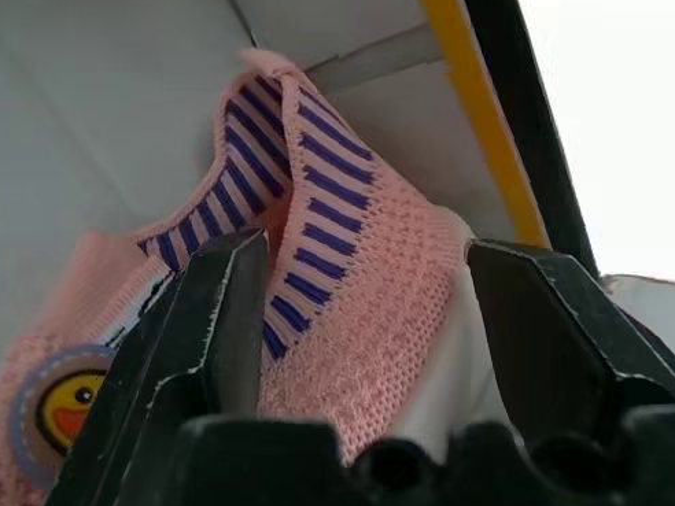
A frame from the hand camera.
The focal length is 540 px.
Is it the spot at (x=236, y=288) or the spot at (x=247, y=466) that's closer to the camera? the spot at (x=247, y=466)
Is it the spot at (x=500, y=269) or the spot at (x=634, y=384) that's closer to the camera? the spot at (x=634, y=384)
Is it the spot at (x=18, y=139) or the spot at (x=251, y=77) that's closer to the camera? the spot at (x=18, y=139)
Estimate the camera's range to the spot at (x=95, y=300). roughly 107 mm
